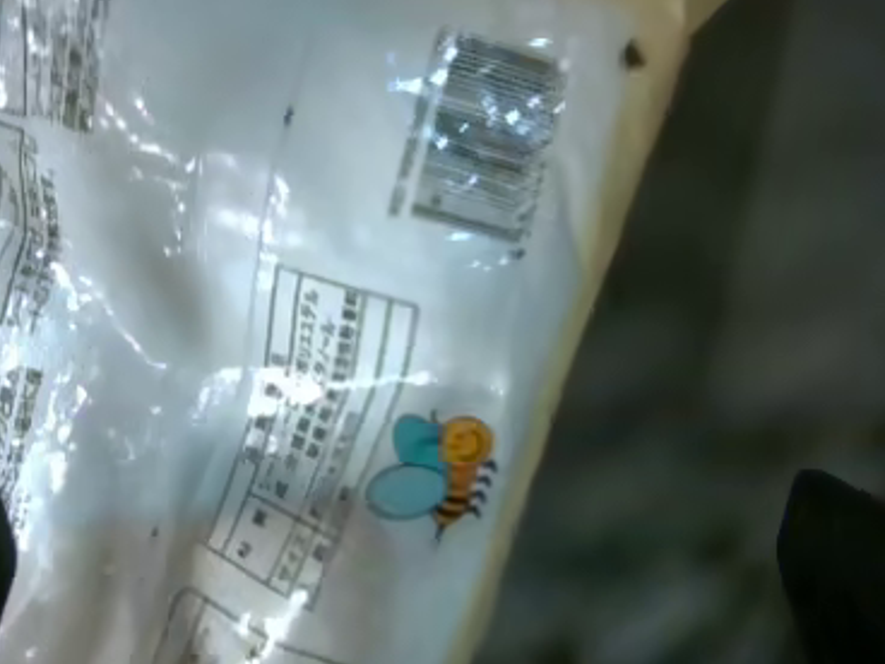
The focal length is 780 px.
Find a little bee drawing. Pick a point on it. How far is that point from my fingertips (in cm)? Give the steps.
Where the fingertips would meet: pixel (394, 518), depth ~ 9.5 cm
Little bee drawing: pixel (434, 484), depth ~ 9.9 cm
Ahead = object depth - fingertip depth = 9.9 - 9.5 = 0.4 cm
Right of the fingertips ~ 0.5 cm
Down from the fingertips ~ -0.3 cm
Distance = sqrt(ahead**2 + right**2 + down**2) = sqrt(0.4**2 + 0.5**2 + (-0.3)**2) = 0.7 cm
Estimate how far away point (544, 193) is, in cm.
10.0
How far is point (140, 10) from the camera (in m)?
0.10
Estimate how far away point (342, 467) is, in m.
0.10
